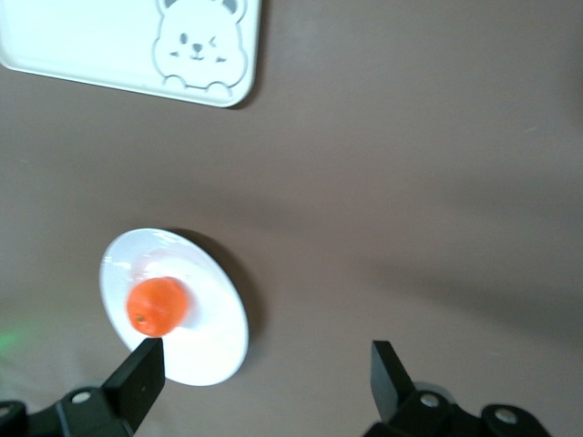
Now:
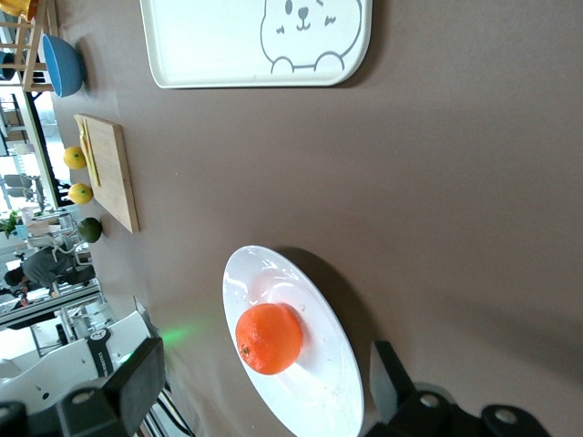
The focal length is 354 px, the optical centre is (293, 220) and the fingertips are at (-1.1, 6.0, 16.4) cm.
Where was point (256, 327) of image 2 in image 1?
[149, 297]
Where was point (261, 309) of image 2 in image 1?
[151, 282]
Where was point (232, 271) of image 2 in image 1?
[116, 254]
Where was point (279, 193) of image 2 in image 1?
[166, 184]
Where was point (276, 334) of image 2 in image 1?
[167, 301]
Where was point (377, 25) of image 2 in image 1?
[258, 73]
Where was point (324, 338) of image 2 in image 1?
[210, 299]
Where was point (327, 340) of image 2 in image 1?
[211, 299]
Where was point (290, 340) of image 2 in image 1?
[177, 305]
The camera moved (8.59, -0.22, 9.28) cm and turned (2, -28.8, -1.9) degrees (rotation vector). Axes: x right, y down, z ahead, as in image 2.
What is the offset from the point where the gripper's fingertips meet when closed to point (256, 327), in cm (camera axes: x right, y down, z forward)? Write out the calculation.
In image 1: (149, 297)
Lens distortion: small
Corrected for the turn = (149, 297) rotated by (-2, 28.8, 1.9) degrees = (331, 303)
Parallax in x = 331 - 256 = 75 px
Pixels from centre = 331 - 293 = 38 px
Depth = (focal length * move right - pixels from centre * move ahead) / parallax = (354 * 8.59 - 38 * 9.28) / 75 = (3040.86 - 352.64) / 75 = 2688.22 / 75 = 35.8 cm
Right of the camera = (x - centre x) * depth / focal length = (256 - 293) * 35.8 / 354 = -3.7 cm
Down from the camera = (y - centre y) * depth / focal length = (327 - 220) * 35.8 / 354 = 10.8 cm
From the fingertips = (right, down, depth) - fingertips = (-3.7, 10.8, 35.8) - (-1.1, 6.0, 16.4) = (-2.6, 4.8, 19.4) cm
Would the fingertips close on that exact spot? no
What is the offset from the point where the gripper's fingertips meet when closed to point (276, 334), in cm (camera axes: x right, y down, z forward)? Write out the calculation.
In image 1: (167, 301)
Lens distortion: small
Corrected for the turn = (167, 301) rotated by (-2, 28.8, 1.9) degrees = (347, 309)
Parallax in x = 347 - 276 = 71 px
Pixels from centre = 347 - 293 = 54 px
Depth = (focal length * move right - pixels from centre * move ahead) / parallax = (354 * 8.59 - 54 * 9.28) / 71 = (3040.86 - 501.12) / 71 = 2539.74 / 71 = 35.8 cm
Right of the camera ≈ -1.8 cm
Down from the camera ≈ 11.7 cm
From the fingertips = (right, down, depth) - fingertips = (-1.8, 11.7, 35.8) - (-1.1, 6.0, 16.4) = (-0.7, 5.7, 19.4) cm
Would the fingertips close on that exact spot? no
